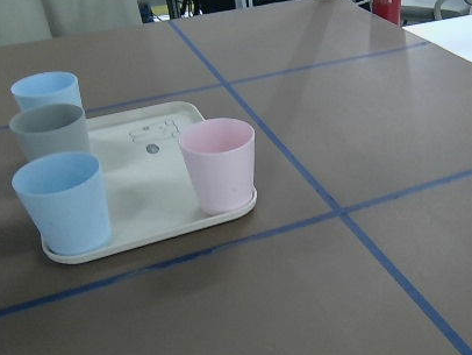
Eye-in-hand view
Operator: I'd like to know the width of the pink cup at (217, 177). A rough figure will do.
Robot: The span of the pink cup at (217, 177) from edge to edge is 67 mm.
Operator: What's your best estimate of how long the pink cup at (217, 177) is? A rough figure will do.
Robot: A ruler laid along the pink cup at (217, 177) would read about 97 mm.
Operator: Measure longest side of the blue cup at (61, 213). A rough figure will do.
Robot: In the real world, the longest dimension of the blue cup at (61, 213) is about 98 mm.
